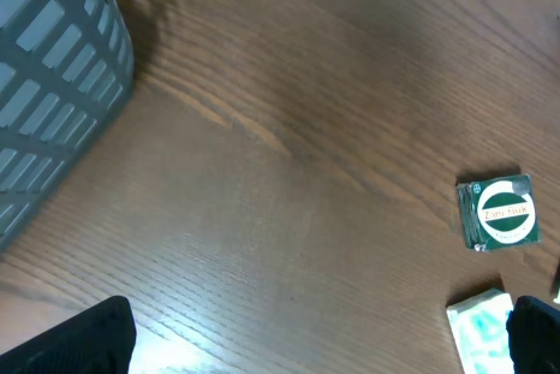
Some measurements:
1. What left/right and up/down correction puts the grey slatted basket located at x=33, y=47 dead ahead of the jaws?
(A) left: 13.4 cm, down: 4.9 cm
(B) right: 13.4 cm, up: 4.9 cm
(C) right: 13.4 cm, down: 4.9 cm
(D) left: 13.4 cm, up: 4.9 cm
D
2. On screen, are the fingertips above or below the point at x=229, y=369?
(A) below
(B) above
B
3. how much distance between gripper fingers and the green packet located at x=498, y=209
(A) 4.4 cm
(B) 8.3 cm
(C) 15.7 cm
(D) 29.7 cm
D
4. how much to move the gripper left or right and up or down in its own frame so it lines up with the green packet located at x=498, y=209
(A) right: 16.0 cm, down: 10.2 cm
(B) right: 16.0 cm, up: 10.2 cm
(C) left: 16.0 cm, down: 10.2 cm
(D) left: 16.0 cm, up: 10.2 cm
A
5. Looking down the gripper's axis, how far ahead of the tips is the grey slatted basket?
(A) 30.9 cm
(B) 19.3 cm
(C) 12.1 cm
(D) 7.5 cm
C
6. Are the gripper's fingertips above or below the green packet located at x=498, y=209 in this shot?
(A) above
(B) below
B
